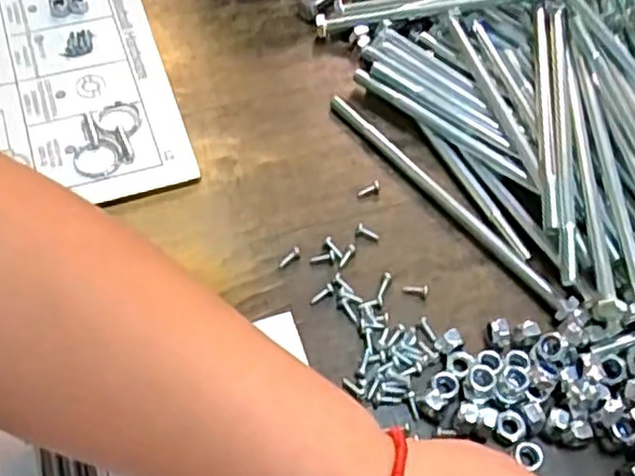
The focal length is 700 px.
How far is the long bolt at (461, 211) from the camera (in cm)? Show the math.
Endpoints: (332, 98), (568, 314)
Actual span ≈ 20.3 cm
Span in pixels = √((568 - 332)² + (314 - 98)²) = 320 px
Distance = focal length · actual span / span in pixels = 700 · 20.3 / 320 = 44.4 cm
